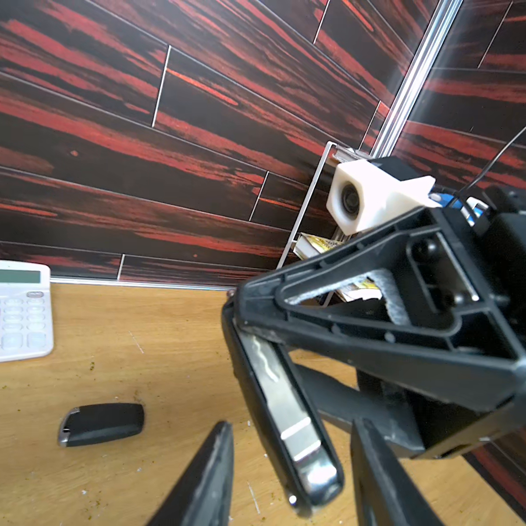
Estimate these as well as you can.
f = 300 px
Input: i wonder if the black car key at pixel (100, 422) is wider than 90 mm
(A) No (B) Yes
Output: (A) No
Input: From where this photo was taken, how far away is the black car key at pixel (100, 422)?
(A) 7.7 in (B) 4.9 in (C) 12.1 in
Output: (C) 12.1 in
